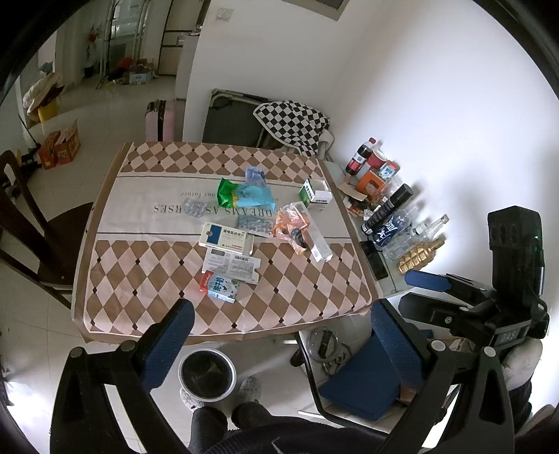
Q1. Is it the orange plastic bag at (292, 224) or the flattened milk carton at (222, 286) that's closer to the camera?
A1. flattened milk carton

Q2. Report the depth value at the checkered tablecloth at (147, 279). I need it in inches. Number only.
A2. 19.4

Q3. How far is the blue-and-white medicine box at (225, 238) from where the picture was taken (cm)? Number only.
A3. 64.0

